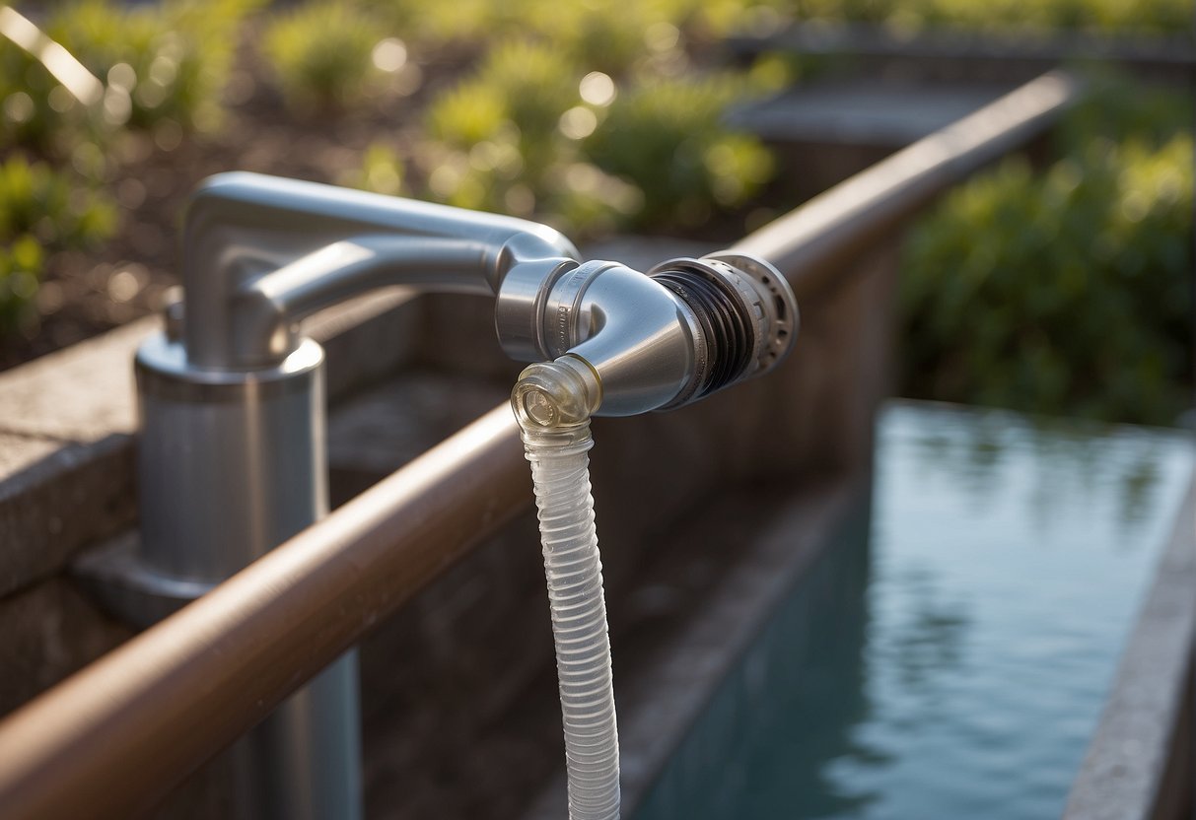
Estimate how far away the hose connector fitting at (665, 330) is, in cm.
91.4
